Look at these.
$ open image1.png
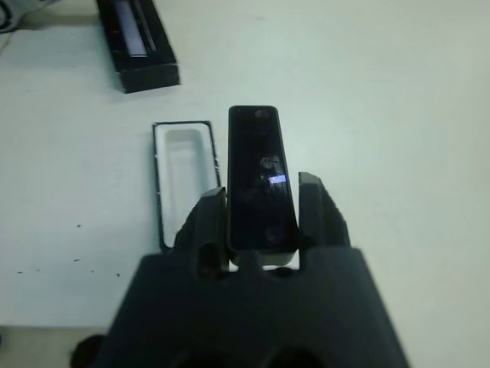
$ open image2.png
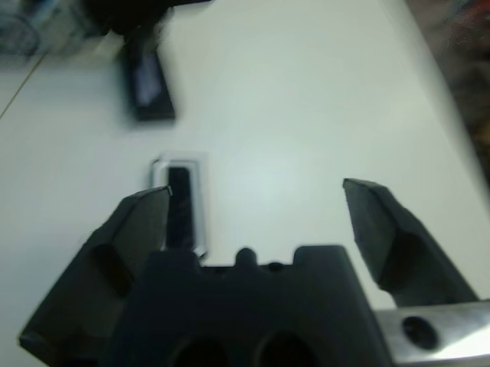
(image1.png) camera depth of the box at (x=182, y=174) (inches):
8.5
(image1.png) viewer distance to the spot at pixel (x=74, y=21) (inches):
10.6
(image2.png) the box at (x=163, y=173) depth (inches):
8.7
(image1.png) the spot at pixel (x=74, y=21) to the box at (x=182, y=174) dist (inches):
8.2
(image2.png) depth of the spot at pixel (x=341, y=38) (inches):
17.7
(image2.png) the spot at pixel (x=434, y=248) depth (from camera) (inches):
2.6
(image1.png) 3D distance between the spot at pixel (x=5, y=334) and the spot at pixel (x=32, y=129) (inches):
6.2
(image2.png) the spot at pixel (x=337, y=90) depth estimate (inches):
15.3
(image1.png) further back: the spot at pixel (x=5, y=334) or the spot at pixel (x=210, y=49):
spot at pixel (x=210, y=49)
